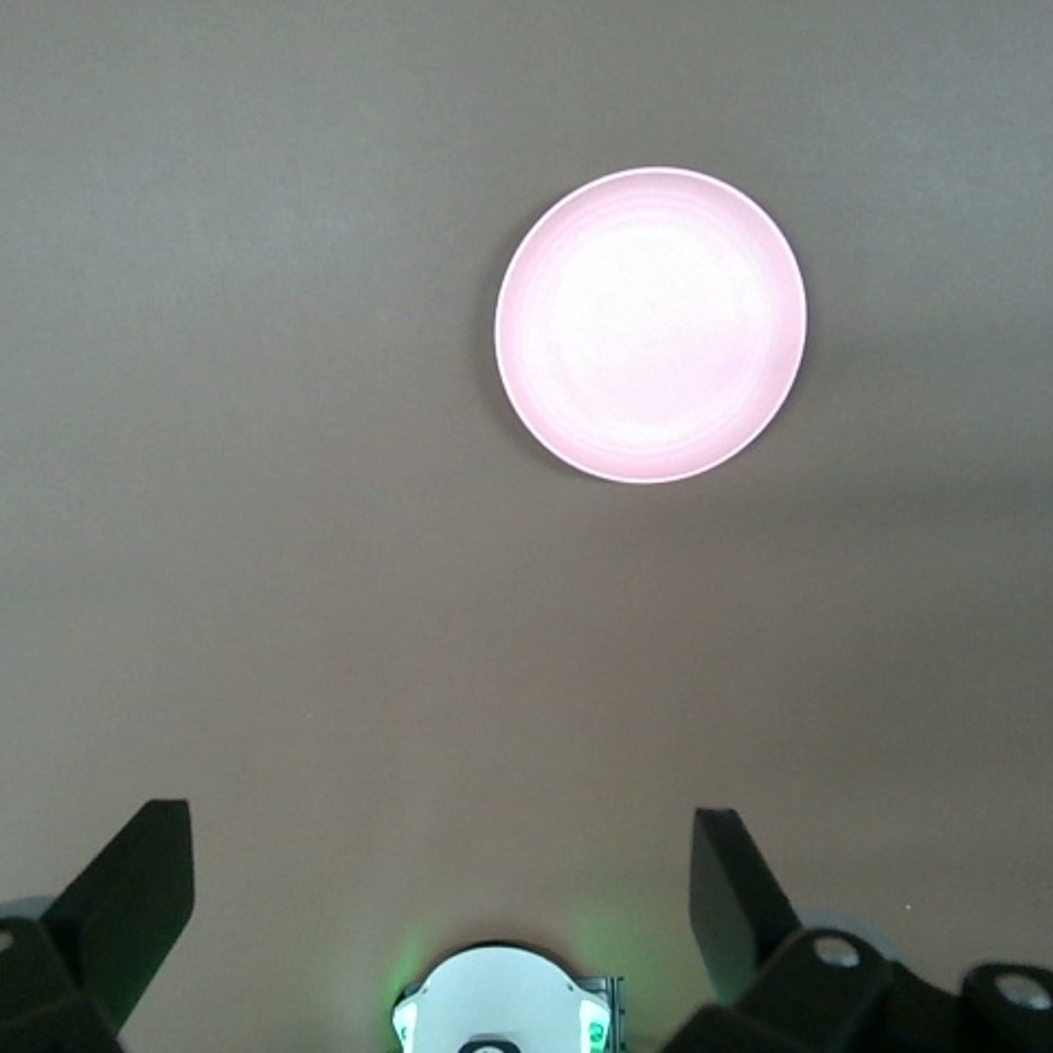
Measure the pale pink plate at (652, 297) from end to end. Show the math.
Physical size ≈ 19.7 cm
Endpoints: (650, 170), (650, 481)
Apparent size = 481 - 170 = 311 px
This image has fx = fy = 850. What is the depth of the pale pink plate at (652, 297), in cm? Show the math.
Distance from the camera = focal length × physical size / apparent size = 850 × 19.7 / 311 = 53.8 cm
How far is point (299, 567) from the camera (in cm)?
63.3
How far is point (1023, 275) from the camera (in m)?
0.545
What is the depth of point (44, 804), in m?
0.708
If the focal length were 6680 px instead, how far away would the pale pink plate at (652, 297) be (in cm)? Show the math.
Distance from the camera = focal length × physical size / apparent size = 6680 × 19.7 / 311 = 423.1 cm
